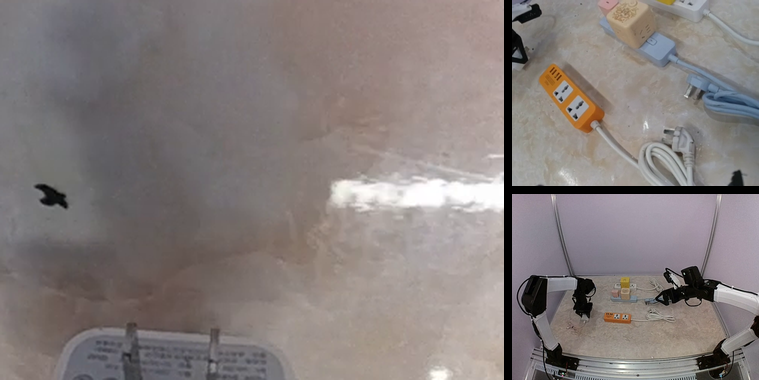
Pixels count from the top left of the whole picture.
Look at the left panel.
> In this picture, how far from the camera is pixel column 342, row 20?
8.3 cm
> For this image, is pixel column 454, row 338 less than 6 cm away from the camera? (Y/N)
N
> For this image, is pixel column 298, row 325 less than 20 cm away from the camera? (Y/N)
Y
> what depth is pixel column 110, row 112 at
8.9 cm
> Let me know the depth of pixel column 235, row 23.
8.2 cm
